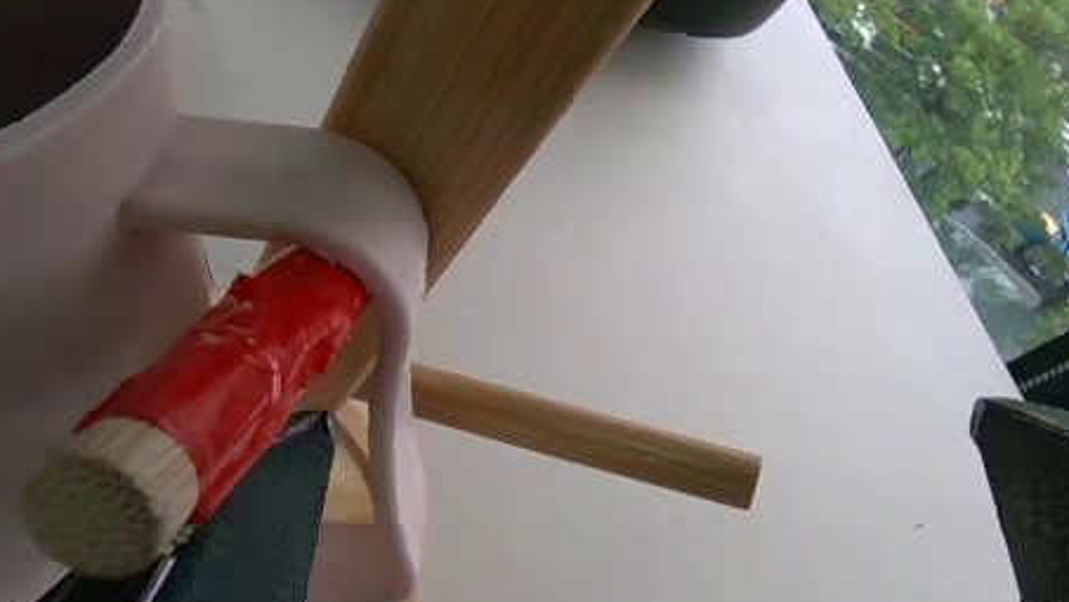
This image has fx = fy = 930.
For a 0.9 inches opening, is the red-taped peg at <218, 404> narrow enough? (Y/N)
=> Y
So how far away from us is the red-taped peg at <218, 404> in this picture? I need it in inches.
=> The red-taped peg at <218, 404> sits about 2.6 inches away.
